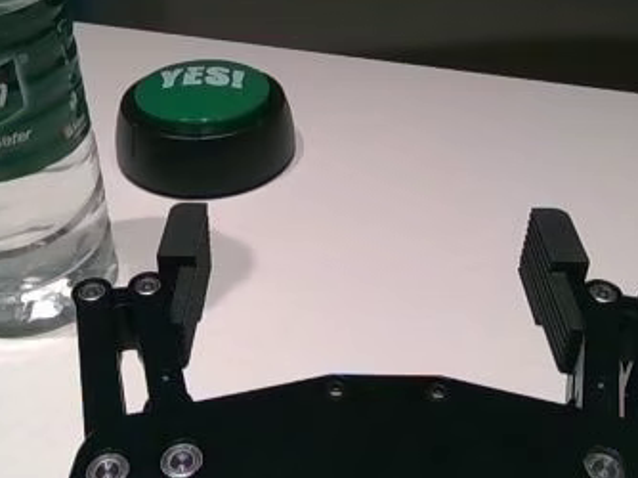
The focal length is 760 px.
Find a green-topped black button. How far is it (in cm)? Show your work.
Pixel: (205, 125)
Endpoints: (117, 129), (293, 129)
Apparent size = 293 - 117 = 176 px
True size: about 8.3 cm
Distance = focal length * true size / apparent size = 760 * 8.3 / 176 = 35.8 cm
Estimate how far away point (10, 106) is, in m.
0.226
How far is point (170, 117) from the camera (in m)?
0.340
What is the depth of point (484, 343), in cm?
26.9
